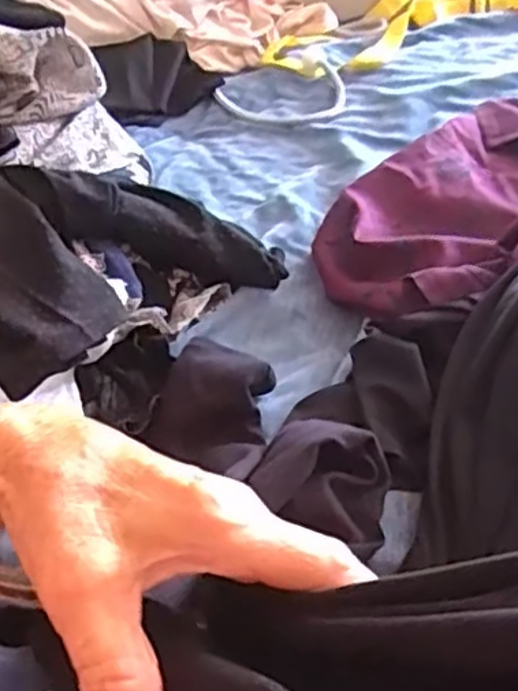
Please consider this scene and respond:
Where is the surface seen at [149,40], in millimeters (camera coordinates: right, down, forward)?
(-124, -349, 898)

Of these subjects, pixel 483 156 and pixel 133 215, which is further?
pixel 483 156

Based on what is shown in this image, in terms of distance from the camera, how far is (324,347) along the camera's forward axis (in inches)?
21.86

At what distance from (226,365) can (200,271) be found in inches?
4.63

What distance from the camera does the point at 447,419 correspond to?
1.438ft

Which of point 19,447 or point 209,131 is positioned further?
point 209,131

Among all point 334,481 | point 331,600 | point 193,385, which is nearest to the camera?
point 331,600

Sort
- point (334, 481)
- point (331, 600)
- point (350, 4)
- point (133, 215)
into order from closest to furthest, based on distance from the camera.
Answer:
point (331, 600)
point (334, 481)
point (133, 215)
point (350, 4)

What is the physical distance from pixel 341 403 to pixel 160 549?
10.26 inches

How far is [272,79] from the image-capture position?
86.4cm

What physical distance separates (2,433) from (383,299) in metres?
0.338

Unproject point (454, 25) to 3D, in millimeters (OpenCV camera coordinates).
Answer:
(230, -378, 909)

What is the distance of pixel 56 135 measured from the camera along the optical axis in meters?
0.628

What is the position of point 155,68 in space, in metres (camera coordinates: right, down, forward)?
(-0.114, -0.305, 0.864)

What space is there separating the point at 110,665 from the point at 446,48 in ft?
2.716

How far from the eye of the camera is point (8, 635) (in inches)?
15.33

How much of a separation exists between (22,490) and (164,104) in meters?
0.660

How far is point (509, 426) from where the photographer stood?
41.7 cm

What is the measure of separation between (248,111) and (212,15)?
163 mm

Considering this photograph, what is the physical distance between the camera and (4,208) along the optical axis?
20.72 inches

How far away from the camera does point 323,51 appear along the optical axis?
869 mm

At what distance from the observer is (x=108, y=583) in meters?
0.235

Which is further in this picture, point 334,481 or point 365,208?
point 365,208
